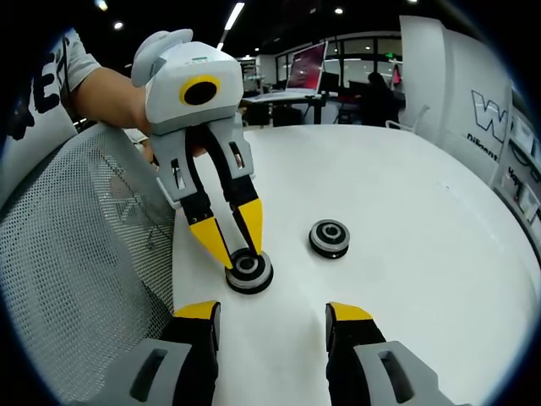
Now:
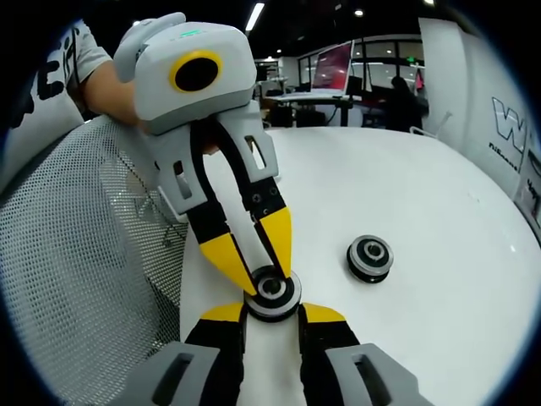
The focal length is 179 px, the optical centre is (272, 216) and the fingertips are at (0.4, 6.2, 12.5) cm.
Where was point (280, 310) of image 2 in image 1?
[253, 282]
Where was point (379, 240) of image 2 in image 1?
[337, 223]
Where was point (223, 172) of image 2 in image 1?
[208, 170]
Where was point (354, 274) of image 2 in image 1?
[315, 251]
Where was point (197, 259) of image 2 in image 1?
[186, 243]
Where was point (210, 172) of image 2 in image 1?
[199, 169]
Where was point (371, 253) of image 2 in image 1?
[329, 233]
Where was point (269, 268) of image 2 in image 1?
[244, 250]
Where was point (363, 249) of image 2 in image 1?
[321, 231]
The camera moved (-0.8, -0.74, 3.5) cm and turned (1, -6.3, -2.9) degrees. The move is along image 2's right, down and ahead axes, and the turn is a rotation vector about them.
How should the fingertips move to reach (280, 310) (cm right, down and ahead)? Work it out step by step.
In image 1: (253, 282)
Lens distortion: too large to triangulate
Depth ≈ 10.6 cm
Right of the camera ≈ 0.5 cm
Down from the camera ≈ 6.2 cm
Offset = (right, down, depth) - fingertips = (0.5, 6.2, 10.6) - (0.4, 6.2, 12.5) = (0.1, 0.0, -1.9) cm
Between the fingers? yes
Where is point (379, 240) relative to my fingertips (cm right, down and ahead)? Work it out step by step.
In image 1: (337, 223)
Lens distortion: too large to triangulate
Depth ≈ 14.1 cm
Right of the camera ≈ 9.8 cm
Down from the camera ≈ 2.2 cm
Offset = (right, down, depth) - fingertips = (9.8, 2.2, 14.1) - (0.4, 6.2, 12.5) = (9.4, -4.0, 1.6) cm
Between the fingers? no
